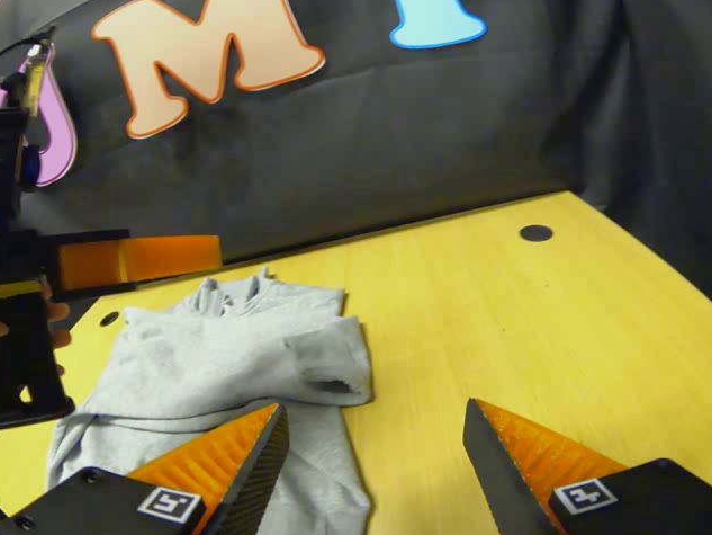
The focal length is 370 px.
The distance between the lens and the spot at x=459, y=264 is 20.0 inches.
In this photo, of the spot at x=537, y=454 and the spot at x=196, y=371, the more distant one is the spot at x=196, y=371.
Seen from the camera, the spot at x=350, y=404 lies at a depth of 12.7 inches.
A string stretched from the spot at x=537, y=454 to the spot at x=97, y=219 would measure 31.4 inches.
